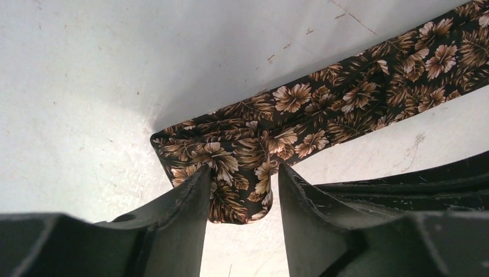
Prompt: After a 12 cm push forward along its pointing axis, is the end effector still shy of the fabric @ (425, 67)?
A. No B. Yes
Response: A

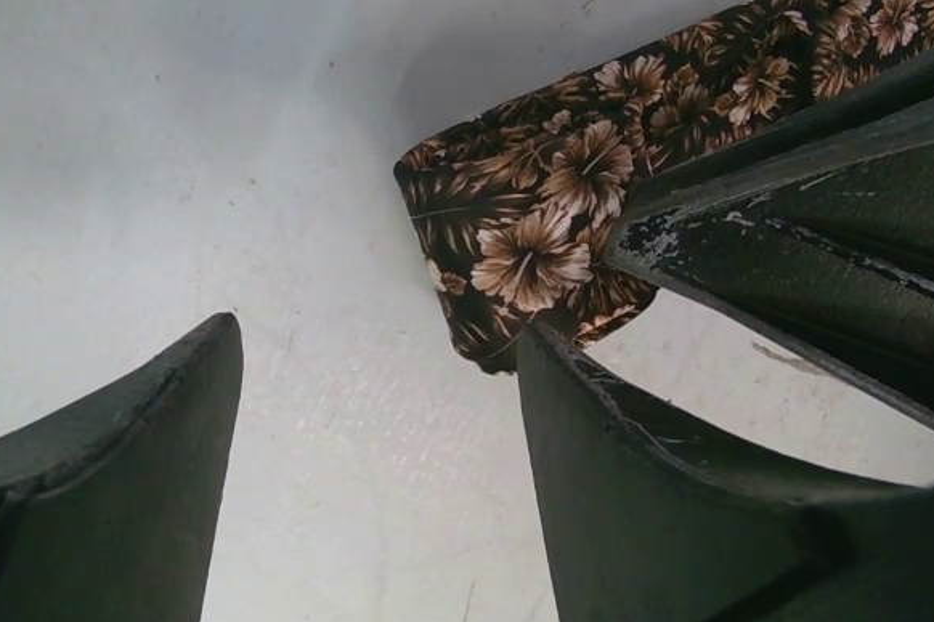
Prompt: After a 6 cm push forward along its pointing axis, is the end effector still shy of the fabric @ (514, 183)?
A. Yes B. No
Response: B

